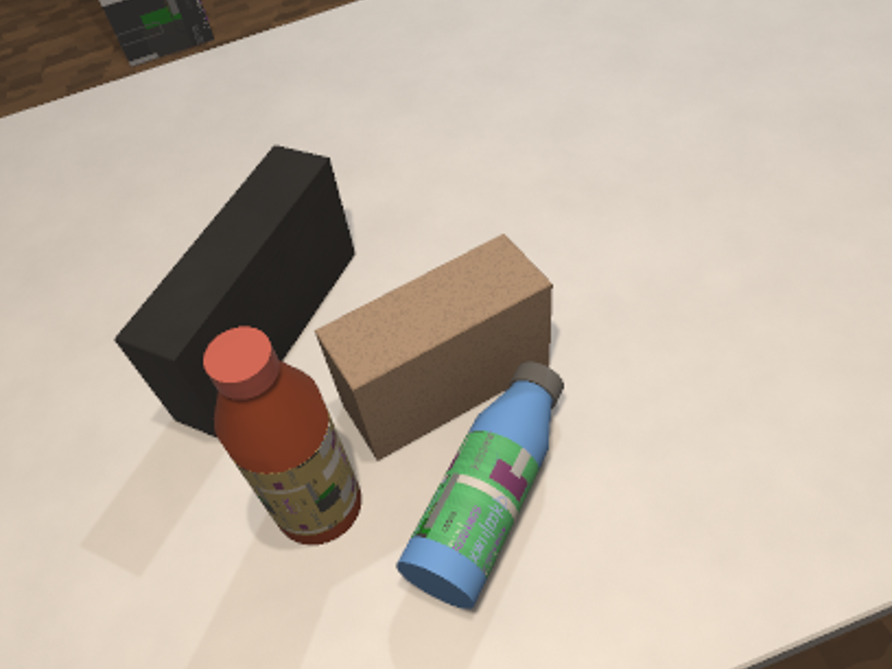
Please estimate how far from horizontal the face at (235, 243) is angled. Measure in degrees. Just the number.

0

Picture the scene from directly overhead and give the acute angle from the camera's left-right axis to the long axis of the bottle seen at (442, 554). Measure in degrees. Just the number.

64

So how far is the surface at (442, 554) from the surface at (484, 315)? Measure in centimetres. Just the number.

13.0

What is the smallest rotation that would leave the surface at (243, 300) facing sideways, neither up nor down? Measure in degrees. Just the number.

0

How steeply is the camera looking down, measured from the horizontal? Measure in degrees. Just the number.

52

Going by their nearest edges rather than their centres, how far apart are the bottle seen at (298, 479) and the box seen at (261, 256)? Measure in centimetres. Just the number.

5.0

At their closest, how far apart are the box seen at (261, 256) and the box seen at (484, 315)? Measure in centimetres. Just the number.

5.7

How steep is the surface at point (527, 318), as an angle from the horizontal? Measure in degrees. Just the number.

90

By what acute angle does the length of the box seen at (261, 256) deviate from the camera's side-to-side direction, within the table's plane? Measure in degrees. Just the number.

65

